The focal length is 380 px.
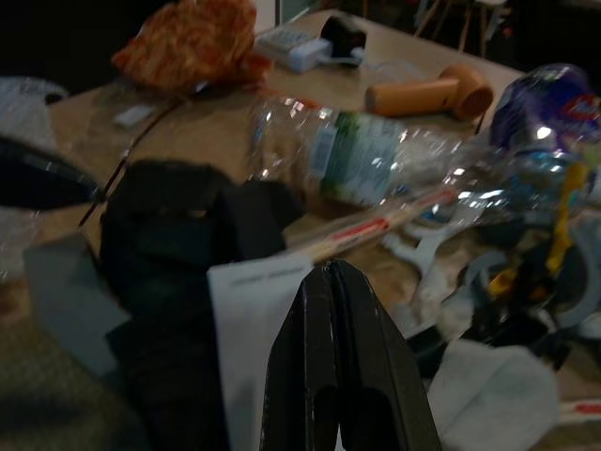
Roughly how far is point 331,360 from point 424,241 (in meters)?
0.184

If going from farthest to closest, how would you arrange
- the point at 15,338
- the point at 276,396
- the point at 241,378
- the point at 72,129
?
the point at 72,129, the point at 15,338, the point at 241,378, the point at 276,396

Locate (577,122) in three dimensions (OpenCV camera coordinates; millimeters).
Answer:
(179, -61, 246)

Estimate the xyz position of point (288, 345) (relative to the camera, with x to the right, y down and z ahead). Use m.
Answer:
(-0.002, 0.025, 0.075)

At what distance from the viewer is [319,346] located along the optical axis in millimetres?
72

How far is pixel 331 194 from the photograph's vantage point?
0.247 meters

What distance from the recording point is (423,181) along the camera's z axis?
0.246m

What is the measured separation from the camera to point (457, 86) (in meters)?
0.376

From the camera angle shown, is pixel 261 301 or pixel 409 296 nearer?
pixel 261 301

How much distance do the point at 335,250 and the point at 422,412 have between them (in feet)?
0.477

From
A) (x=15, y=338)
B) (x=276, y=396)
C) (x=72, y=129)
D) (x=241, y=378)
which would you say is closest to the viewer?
(x=276, y=396)

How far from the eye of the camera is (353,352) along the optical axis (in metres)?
0.071

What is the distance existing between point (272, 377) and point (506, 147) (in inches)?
9.35

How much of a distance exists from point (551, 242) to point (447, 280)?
61 mm

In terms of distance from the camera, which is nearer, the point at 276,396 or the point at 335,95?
the point at 276,396

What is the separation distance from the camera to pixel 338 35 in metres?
0.454

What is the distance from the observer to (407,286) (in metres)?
0.225

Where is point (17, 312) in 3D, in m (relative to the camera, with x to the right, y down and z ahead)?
(-0.153, 0.051, 0.206)

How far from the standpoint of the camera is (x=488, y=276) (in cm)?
22.7

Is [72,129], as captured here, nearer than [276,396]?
No

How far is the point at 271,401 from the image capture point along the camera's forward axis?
6.7cm

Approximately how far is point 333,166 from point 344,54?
0.271m

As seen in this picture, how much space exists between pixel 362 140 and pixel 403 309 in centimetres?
10.5
